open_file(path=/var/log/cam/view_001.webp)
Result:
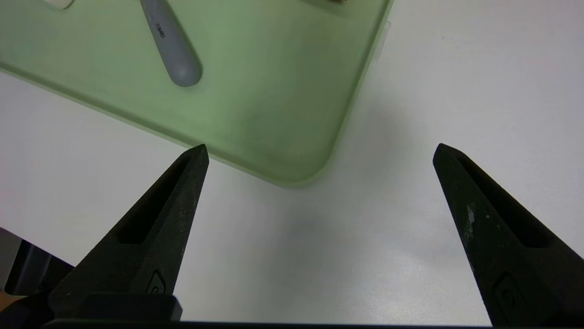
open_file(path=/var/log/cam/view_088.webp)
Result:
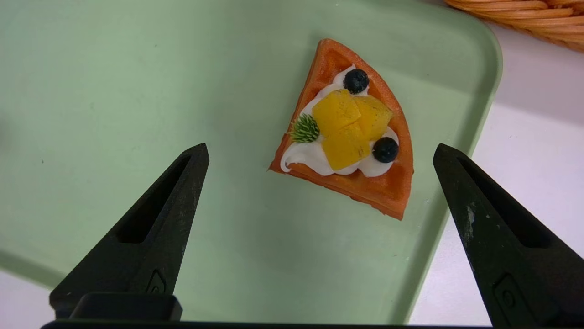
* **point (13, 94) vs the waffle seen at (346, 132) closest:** The waffle seen at (346, 132)
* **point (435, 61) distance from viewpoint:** 19.2 centimetres
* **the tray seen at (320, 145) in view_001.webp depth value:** 22.3 centimetres
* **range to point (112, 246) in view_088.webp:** 7.0 centimetres
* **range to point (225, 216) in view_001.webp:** 23.8 centimetres
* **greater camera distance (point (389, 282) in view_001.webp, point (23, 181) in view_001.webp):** Point (23, 181) in view_001.webp
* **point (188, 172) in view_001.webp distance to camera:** 9.9 centimetres
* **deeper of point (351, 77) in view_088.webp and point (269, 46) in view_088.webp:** Point (269, 46) in view_088.webp
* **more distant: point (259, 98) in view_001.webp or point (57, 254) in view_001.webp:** Point (57, 254) in view_001.webp
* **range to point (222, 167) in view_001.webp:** 23.9 centimetres
